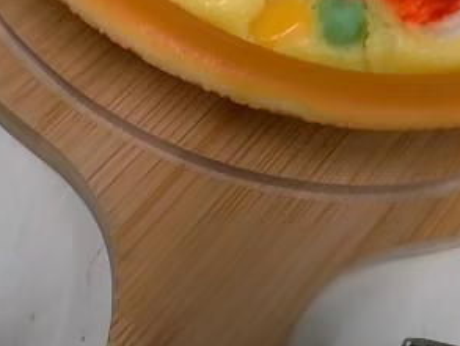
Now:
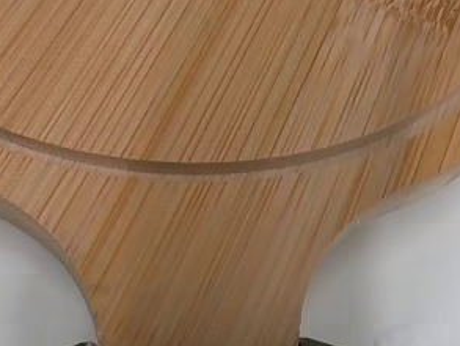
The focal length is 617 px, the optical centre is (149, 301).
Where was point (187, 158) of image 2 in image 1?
moved
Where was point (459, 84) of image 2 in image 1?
moved
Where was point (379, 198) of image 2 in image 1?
moved
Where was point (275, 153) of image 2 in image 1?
moved
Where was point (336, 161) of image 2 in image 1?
moved
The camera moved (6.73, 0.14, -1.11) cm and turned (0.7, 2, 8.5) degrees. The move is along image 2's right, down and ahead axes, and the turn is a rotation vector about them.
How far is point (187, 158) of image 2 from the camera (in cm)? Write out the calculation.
In image 1: it moved, so can't triangulate
Depth ≈ 10.2 cm
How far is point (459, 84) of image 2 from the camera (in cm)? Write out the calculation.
In image 1: it moved, so can't triangulate
Depth ≈ 10.9 cm
